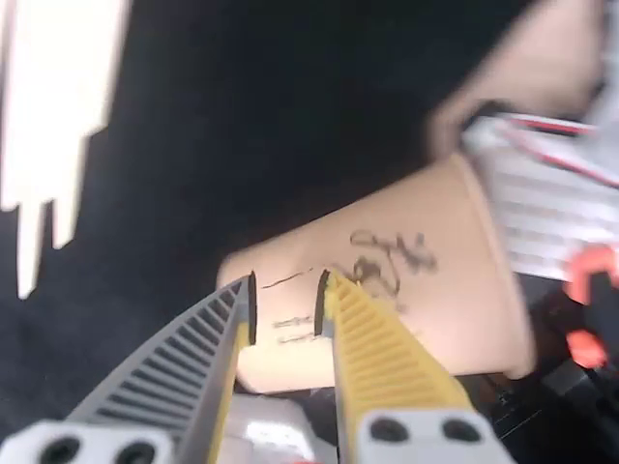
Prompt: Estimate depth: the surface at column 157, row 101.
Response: Around 15.9 cm.

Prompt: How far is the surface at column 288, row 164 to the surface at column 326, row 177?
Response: Around 1.6 cm.

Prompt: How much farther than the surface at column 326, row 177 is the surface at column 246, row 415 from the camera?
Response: I'd say 4.7 cm.

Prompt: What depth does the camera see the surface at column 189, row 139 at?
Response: I'd estimate 16.6 cm.

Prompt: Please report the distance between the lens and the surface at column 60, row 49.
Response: Roughly 15.1 cm from the viewpoint.

